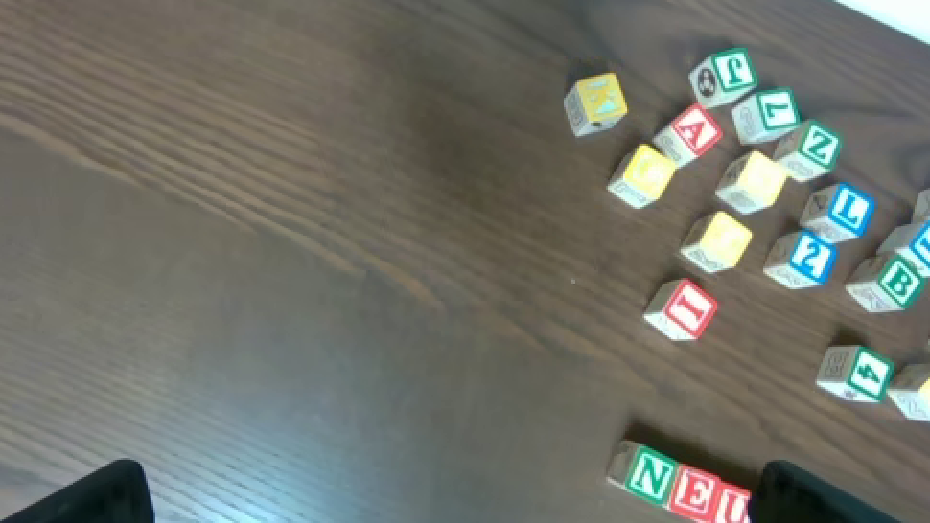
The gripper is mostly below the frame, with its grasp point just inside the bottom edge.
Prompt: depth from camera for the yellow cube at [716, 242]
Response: 42.4 centimeters

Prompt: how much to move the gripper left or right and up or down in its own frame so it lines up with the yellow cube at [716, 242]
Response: 18.5 centimeters right, then 9.3 centimeters down

